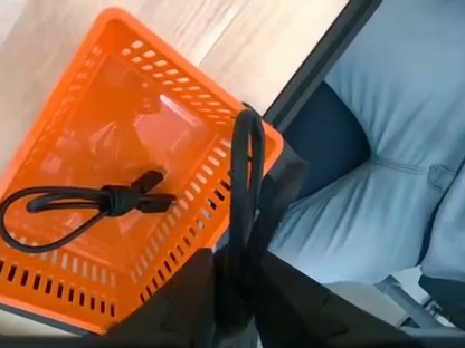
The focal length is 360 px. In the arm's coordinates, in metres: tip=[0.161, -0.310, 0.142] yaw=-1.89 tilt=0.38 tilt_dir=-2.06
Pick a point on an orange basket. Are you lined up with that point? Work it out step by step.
Orange basket: pixel (138, 115)
Spot straight below the gripper: (134, 150)
Offset right in the picture ~ 0.003 m
Offset up in the picture ~ 0.022 m
Picture right, in the arm's axes = (cos(yaw), sin(yaw)) = (cos(-1.89), sin(-1.89)) = (-0.314, -0.949)
Picture up, in the arm's axes = (-sin(yaw), cos(yaw)) = (0.949, -0.314)
Move = offset right * picture right + offset up * picture up = 0.003 * (-0.314, -0.949) + 0.022 * (0.949, -0.314) = (0.020, -0.010) m
Goal = tip + move = (0.161, -0.310) + (0.020, -0.010) = (0.181, -0.320) m
Length of the move = sqrt(0.020**2 + (-0.010)**2) = 0.022 m
Lined up (within 0.02 m)? 0.022 >= 0.02, so no
